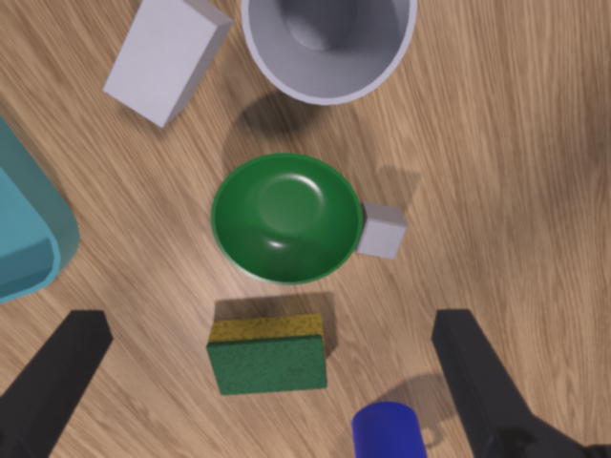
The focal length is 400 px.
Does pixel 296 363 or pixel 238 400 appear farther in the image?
pixel 238 400

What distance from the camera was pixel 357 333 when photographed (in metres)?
0.392

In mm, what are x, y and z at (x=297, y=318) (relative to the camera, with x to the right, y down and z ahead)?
(-8, 84, 374)

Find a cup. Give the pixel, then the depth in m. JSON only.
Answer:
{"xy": [327, 44], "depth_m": 0.259}

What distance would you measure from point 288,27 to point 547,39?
170mm

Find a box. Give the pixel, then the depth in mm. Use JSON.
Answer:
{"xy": [166, 56], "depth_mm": 213}

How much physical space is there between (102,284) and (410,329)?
292 mm

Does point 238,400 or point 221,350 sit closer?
point 221,350

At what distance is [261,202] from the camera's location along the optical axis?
1.037 feet

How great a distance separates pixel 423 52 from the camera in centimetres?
26.5

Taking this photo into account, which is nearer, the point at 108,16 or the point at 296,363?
the point at 108,16

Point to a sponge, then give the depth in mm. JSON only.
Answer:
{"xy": [268, 354], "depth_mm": 359}

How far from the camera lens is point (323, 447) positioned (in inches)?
19.16

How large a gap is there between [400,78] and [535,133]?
0.110 metres

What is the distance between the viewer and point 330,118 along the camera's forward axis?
0.287 metres

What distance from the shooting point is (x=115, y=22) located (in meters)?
0.256

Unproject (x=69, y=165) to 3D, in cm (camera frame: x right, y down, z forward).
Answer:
(-18.1, -4.9, 30.4)

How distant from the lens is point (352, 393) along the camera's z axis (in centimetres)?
43.7

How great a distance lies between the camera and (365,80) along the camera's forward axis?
189mm

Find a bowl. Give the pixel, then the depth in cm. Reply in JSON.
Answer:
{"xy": [286, 218], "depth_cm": 32.3}

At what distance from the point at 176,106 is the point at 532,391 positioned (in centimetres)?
45.7

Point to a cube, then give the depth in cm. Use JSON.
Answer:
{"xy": [381, 230], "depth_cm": 29.8}
